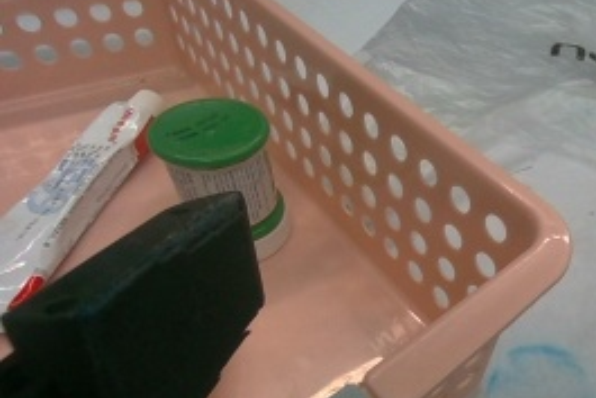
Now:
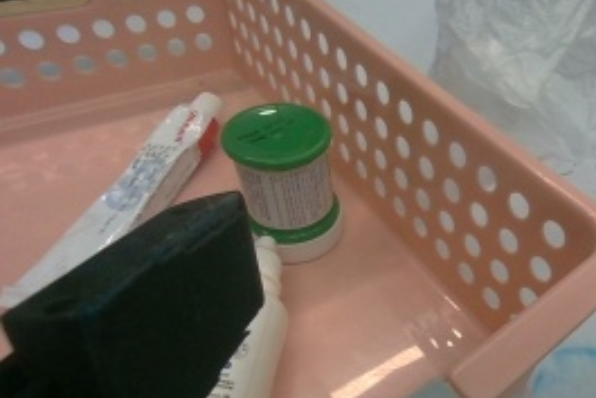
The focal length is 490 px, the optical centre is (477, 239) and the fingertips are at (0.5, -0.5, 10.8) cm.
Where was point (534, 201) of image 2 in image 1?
[474, 194]
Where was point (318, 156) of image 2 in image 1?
[254, 152]
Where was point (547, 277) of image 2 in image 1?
[492, 273]
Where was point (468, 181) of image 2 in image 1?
[410, 175]
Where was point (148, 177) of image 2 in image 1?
[75, 179]
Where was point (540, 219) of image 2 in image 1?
[481, 212]
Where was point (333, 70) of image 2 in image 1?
[274, 64]
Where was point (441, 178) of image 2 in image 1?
[385, 174]
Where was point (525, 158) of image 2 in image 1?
[463, 149]
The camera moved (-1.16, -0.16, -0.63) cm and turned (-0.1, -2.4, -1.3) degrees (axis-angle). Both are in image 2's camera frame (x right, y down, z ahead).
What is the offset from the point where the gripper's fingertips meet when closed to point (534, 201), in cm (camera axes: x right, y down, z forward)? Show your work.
Match in image 1: (474, 194)
Lens distortion: small
With the camera's turn undone = (474, 194) rotated by (0.1, 2.4, 1.3) degrees = (496, 193)
Parallax in x = 496 - 534 = -38 px
Pixels from centre = 496 - 477 = 19 px
Depth = (focal length * move right - pixels from centre * move ahead) / parallax = (490 * (-1.16) - 19 * (-0.63)) / (-38) = (-568.4 - (-11.97)) / (-38) = -556.43 / (-38) = 14.6 cm
Right of the camera = (x - centre x) * depth / focal length = (534 - 477) * 14.6 / 490 = 1.7 cm
Down from the camera = (y - centre y) * depth / focal length = (201 - 239) * 14.6 / 490 = -1.1 cm
From the fingertips = (right, down, depth) - fingertips = (1.7, -1.1, 14.6) - (0.5, -0.5, 10.8) = (1.2, -0.6, 3.8) cm
Between the fingers? no
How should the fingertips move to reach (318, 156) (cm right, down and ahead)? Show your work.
Match in image 1: (254, 152)
Lens distortion: small
With the camera's turn undone = (254, 152) rotated by (0.1, 2.4, 1.3) degrees = (280, 148)
Parallax in x = 280 - 318 = -38 px
Pixels from centre = 280 - 477 = -197 px
Depth = (focal length * move right - pixels from centre * move ahead) / parallax = (490 * (-1.16) - (-197) * (-0.63)) / (-38) = (-568.4 - 124.11) / (-38) = -692.51 / (-38) = 18.2 cm
Right of the camera = (x - centre x) * depth / focal length = (318 - 477) * 18.2 / 490 = -5.9 cm
Down from the camera = (y - centre y) * depth / focal length = (156 - 239) * 18.2 / 490 = -3.1 cm
From the fingertips = (right, down, depth) - fingertips = (-5.9, -3.1, 18.2) - (0.5, -0.5, 10.8) = (-6.4, -2.6, 7.4) cm
Between the fingers? no
